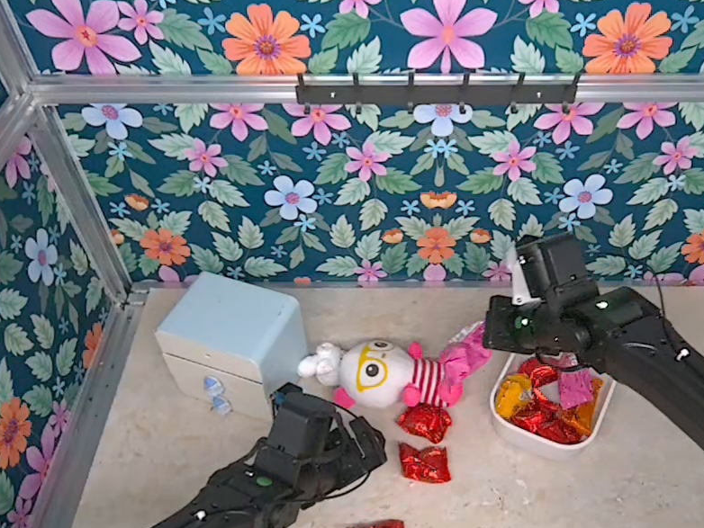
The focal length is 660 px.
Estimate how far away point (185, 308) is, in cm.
97.7
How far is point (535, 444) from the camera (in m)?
0.950
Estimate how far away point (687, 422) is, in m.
0.571
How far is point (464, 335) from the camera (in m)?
0.911
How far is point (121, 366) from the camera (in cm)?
111.3
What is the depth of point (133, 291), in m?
1.256
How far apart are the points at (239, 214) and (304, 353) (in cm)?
27.9
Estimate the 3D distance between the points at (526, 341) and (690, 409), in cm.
24.5
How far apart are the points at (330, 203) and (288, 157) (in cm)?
10.9
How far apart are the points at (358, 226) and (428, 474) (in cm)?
46.7
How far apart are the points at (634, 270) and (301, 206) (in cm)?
63.0
